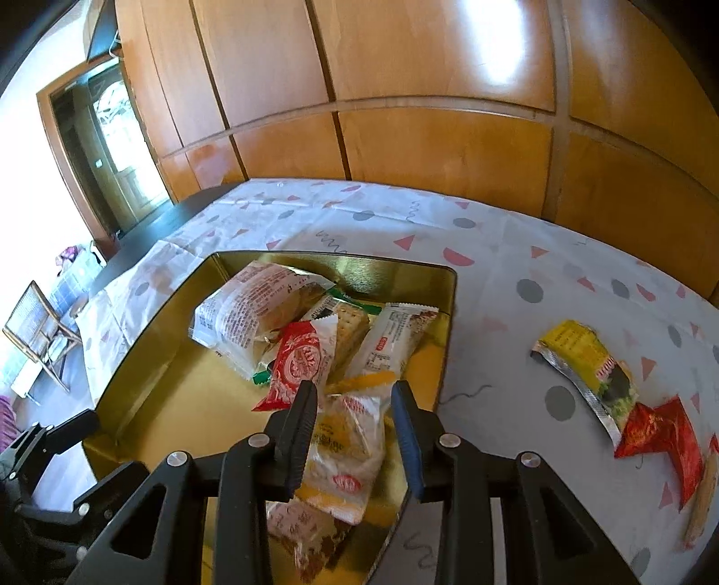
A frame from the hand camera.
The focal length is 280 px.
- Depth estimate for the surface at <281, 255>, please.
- Approximately 26.0 centimeters
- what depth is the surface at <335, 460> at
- Approximately 13.4 centimeters
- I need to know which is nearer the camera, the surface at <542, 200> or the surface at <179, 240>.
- The surface at <542, 200>
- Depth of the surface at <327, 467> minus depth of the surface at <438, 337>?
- Approximately -8.1 centimeters
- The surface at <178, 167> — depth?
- Approximately 89.3 centimeters
